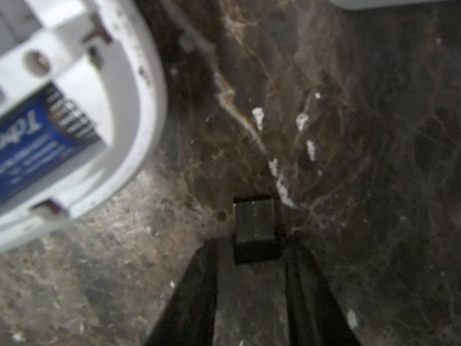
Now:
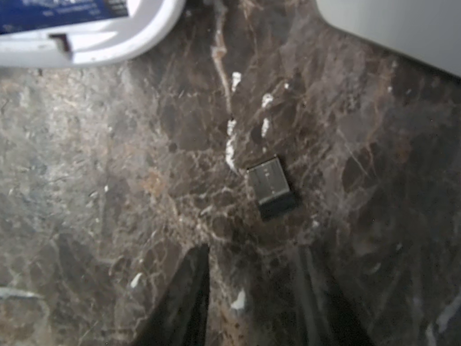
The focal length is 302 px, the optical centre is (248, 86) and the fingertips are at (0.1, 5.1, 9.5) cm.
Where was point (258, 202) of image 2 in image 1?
[334, 225]
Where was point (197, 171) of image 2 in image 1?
[257, 226]
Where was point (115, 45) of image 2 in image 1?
[109, 178]
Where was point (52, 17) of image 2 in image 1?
[23, 180]
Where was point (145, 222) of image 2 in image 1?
[226, 296]
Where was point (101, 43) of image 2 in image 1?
[93, 185]
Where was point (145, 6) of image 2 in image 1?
[121, 124]
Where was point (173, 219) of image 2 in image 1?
[252, 281]
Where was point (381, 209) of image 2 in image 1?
out of view
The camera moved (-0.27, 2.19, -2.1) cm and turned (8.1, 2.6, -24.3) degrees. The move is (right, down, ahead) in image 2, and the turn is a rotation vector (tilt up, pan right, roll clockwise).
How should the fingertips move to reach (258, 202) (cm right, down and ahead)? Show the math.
Match in image 1: (334, 225)
Lens distortion: small
With the camera's turn undone = (334, 225) rotated by (-8.1, -2.6, 24.3) degrees = (248, 301)
Shift in y = 301 - 202 = 99 px
Pixels from centre = 301 - 86 = 215 px
Depth = (focal length * move down - pixels from centre * move ahead) / shift = (302 * 2.19 - 215 * (-2.1)) / 99 = (661.38 - (-451.5)) / 99 = 1112.88 / 99 = 11.2 cm
Right of the camera ~ 0.4 cm
Down from the camera ~ 4.0 cm
From the fingertips = (right, down, depth) - fingertips = (0.4, 4.0, 11.2) - (0.1, 5.1, 9.5) = (0.3, -1.1, 1.7) cm
Would closing now pinch that exact spot? no
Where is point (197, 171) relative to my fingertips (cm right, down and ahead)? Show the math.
Match in image 1: (257, 226)
Lens distortion: small
With the camera's turn undone = (257, 226) rotated by (-8.1, -2.6, 24.3) degrees = (171, 269)
Shift in y = 269 - 171 = 98 px
Pixels from centre = 269 - 86 = 183 px
Depth = (focal length * move down - pixels from centre * move ahead) / shift = (302 * 2.19 - 183 * (-2.1)) / 98 = (661.38 - (-384.3)) / 98 = 1045.68 / 98 = 10.7 cm
Right of the camera ~ -1.8 cm
Down from the camera ~ 2.8 cm
From the fingertips = (right, down, depth) - fingertips = (-1.8, 2.8, 10.7) - (0.1, 5.1, 9.5) = (-1.9, -2.3, 1.2) cm
Would closing now pinch that exact spot? no
